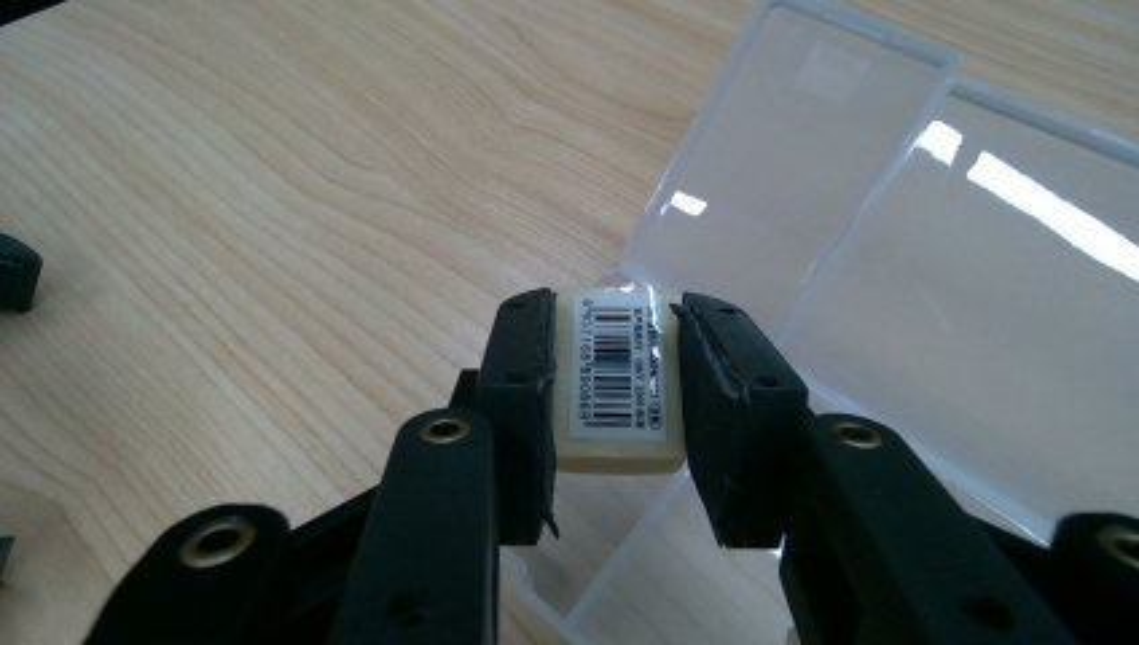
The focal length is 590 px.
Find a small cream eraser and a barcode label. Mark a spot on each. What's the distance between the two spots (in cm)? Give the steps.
Small cream eraser: at (619, 415), depth ≈ 9.3 cm
Barcode label: at (619, 321), depth ≈ 10.2 cm
Difference across the image ≈ 1.5 cm
Depth difference = 10.2 - 9.3 = 0.9 cm
Total distance = sqrt(difference across the image^2 + depth difference^2) = sqrt(1.5^2 + 0.9^2) = 1.7 cm
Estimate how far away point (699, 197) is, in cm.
14.0
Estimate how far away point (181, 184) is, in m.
0.192
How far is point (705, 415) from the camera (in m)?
0.085
